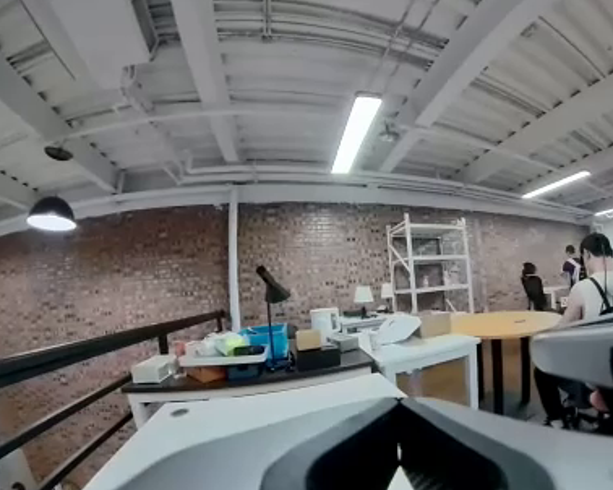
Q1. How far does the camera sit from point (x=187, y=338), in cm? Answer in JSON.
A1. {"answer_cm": 301.3}

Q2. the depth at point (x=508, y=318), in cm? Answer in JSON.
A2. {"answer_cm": 133.1}

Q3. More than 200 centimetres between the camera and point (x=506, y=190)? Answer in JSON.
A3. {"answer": true}

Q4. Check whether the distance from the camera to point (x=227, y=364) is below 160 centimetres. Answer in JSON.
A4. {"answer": true}

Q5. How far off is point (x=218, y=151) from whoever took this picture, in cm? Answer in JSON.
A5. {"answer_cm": 321.1}

